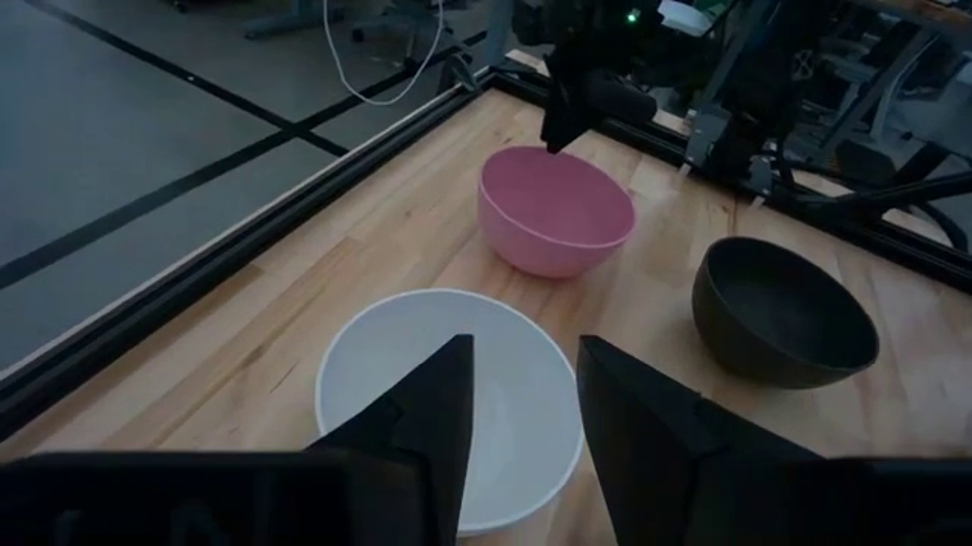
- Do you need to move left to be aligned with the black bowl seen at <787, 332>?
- no
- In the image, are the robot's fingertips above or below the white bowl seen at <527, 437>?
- above
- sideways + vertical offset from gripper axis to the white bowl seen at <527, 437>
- right: 1.2 cm; down: 13.7 cm
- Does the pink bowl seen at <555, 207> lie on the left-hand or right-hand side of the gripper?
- right
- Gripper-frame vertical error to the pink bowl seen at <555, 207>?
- down: 5.0 cm
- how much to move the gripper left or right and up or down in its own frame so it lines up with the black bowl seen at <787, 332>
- right: 26.4 cm; down: 14.7 cm
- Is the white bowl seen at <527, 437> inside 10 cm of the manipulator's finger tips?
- no
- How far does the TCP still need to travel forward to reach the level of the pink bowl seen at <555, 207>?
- about 41.1 cm
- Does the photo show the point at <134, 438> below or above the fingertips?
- below
